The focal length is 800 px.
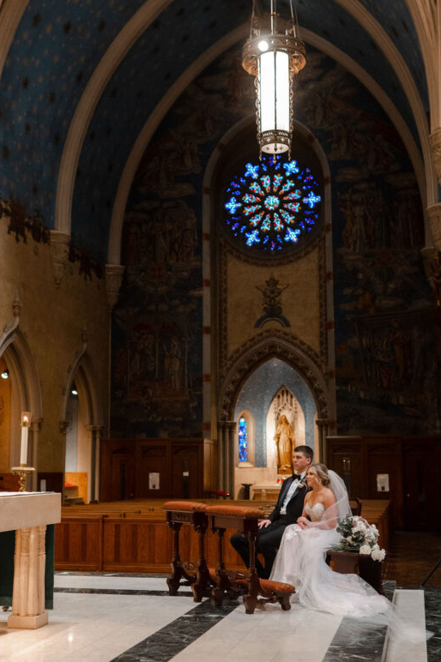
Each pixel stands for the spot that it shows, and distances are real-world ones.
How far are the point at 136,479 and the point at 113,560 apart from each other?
9.21 metres

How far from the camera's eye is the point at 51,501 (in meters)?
6.86

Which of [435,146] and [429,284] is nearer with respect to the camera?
[435,146]

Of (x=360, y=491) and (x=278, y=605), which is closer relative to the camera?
(x=278, y=605)

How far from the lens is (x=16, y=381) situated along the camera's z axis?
634 inches

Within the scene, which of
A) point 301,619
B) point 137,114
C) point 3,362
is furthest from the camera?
point 137,114

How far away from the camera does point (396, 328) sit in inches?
743

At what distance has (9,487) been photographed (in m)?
15.8

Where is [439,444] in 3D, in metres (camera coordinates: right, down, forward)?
(4.96, 2.57, 18.23)

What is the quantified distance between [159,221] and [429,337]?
289 inches

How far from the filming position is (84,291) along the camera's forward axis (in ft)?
61.6

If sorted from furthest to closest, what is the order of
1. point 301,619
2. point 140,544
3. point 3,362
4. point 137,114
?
point 137,114 → point 3,362 → point 140,544 → point 301,619

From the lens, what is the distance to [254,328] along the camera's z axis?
20.2m

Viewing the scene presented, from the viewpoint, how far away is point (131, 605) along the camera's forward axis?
7.44 m

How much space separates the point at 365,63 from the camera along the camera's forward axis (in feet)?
62.2

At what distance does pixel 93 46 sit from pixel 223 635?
14450mm

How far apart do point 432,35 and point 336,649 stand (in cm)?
934

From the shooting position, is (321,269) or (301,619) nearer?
(301,619)

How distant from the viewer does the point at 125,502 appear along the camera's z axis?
1669 centimetres

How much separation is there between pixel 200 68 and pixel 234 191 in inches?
127

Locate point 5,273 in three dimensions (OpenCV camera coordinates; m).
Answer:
(-4.04, -1.07, 15.05)

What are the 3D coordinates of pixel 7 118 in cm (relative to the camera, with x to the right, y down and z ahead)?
(-408, -406, 1539)

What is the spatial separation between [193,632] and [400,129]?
15.3 m
